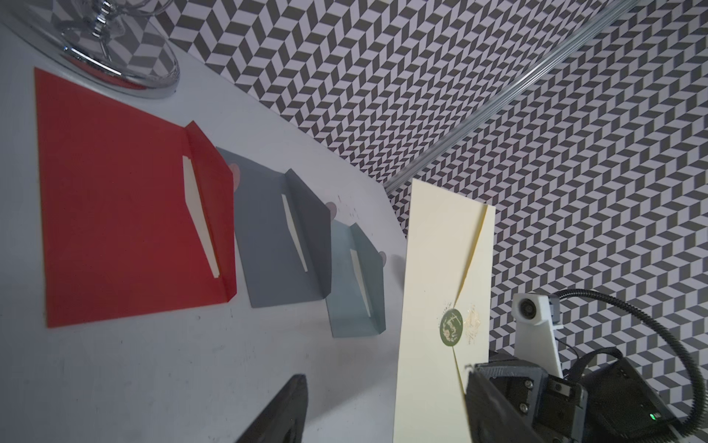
> lateral/vertical alignment correction for the cream envelope near (451, 222)
Report lengths in cm. Return JSON. Use signs: + is right and up.
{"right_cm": 6.7, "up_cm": 0.0}
> What forward advance puts the fingertips level with the round green sticker near (451, 323), in cm? Return JSON.
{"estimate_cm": 9.9}
> How far ahead of the fingertips, along the gripper's axis, is the red envelope near (131, 262), in cm? Return JSON.
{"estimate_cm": 11.8}
> Must the end effector translate rightward to align with the red envelope near (131, 262)? Return JSON.
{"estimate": false}
> How far past the fingertips, in the pointing direction, is the cream envelope near (451, 222), in cm? Return JSON.
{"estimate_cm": 14.0}
